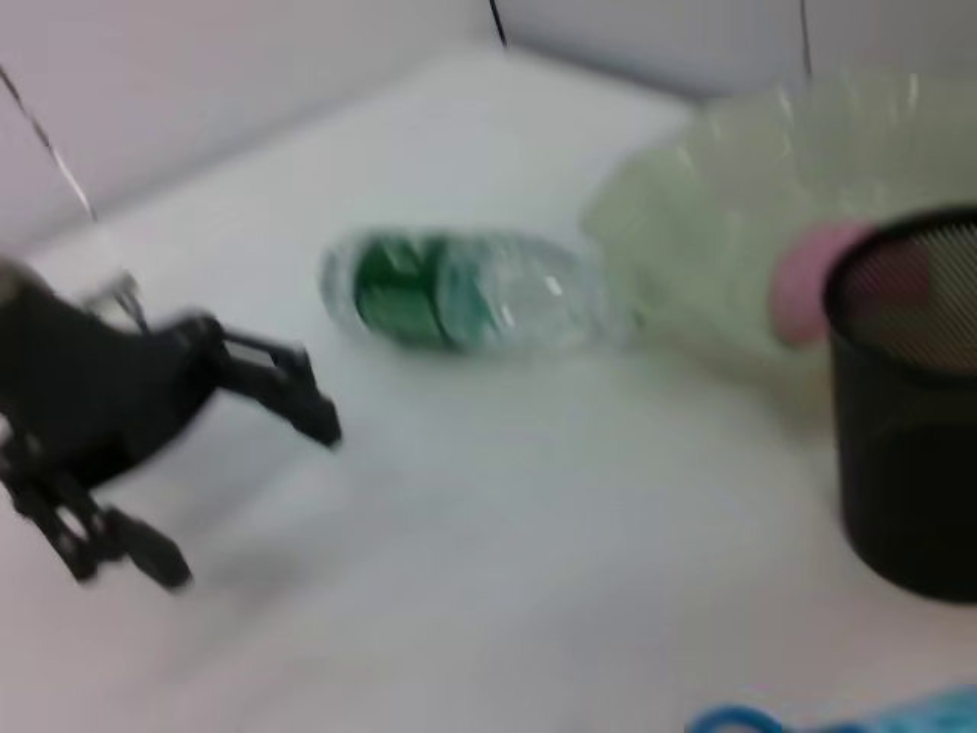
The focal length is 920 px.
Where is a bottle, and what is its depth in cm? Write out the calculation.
Pixel: (480, 290)
Opposite edges: (463, 350), (465, 234)
Size in pixels = √((465 - 463)² + (350 - 234)²) = 116 px
Actual size ≈ 5.9 cm
Distance from the camera = focal length × actual size / size in pixels = 920 × 5.9 / 116 = 46.8 cm
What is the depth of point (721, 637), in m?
0.317
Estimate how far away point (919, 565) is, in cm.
29.8
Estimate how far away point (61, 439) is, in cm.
32.0
